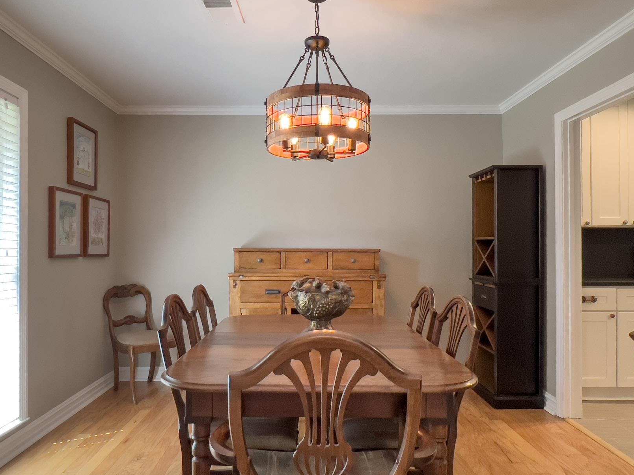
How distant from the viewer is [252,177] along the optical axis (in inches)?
170

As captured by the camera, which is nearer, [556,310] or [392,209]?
[556,310]

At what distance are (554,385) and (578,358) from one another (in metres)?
0.26

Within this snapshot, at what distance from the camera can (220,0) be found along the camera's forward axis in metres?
2.45

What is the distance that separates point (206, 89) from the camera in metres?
3.84

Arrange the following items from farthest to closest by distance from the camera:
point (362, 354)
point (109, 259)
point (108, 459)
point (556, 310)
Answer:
point (109, 259)
point (556, 310)
point (108, 459)
point (362, 354)

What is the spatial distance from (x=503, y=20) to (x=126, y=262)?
11.4ft

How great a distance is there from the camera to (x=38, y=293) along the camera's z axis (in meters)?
2.91

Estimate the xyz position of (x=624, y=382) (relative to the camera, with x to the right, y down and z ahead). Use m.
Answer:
(2.30, 1.09, 3.59)

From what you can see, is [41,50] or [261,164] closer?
[41,50]

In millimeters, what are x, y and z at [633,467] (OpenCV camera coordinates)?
(1695, 1234, 2546)

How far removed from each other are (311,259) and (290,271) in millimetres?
215

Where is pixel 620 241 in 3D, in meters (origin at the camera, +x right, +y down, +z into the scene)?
(2.61, 0.04, 4.16)

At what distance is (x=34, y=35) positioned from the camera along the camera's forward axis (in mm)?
2838

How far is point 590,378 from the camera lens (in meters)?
3.58

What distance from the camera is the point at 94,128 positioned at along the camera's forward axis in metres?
3.77

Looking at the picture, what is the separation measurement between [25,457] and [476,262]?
3548 mm

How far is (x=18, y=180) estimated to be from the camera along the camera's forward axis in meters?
2.73

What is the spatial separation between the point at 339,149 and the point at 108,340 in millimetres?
2854

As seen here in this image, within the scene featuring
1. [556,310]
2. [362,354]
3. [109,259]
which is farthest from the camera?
[109,259]

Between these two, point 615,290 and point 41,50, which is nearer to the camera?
point 41,50

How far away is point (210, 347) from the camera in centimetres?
196

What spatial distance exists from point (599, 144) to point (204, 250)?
3.37m
